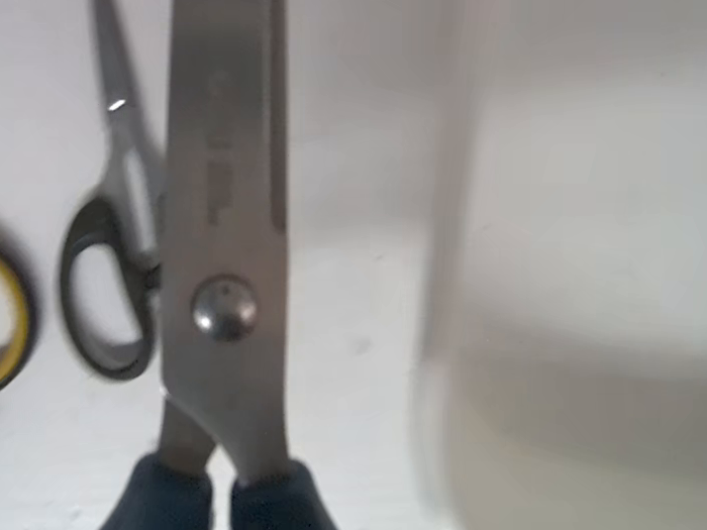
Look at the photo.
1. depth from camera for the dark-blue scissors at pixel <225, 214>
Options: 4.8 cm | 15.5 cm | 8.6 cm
8.6 cm
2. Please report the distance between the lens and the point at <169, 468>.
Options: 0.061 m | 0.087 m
0.087 m
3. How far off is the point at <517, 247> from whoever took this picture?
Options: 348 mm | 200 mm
200 mm
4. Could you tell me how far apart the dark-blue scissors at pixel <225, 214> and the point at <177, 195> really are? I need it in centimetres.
0.7 cm
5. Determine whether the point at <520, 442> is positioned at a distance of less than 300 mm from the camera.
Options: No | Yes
Yes
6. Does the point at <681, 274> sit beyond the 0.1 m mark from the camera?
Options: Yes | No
Yes
